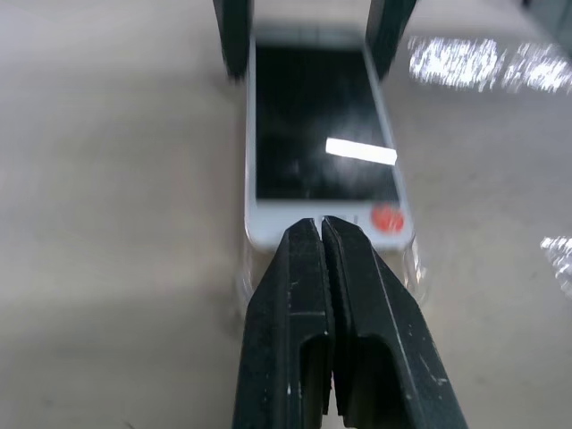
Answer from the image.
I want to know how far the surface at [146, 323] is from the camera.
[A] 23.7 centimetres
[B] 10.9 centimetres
B
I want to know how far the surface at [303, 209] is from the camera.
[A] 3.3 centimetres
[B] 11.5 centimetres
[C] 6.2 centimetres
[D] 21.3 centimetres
B
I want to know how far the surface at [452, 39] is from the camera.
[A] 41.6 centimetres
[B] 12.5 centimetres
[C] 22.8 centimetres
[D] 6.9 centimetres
C
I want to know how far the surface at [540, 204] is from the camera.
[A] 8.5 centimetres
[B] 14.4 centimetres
B
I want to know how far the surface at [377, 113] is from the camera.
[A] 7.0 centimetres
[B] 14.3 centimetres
B
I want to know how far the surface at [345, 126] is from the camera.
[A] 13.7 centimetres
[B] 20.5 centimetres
A
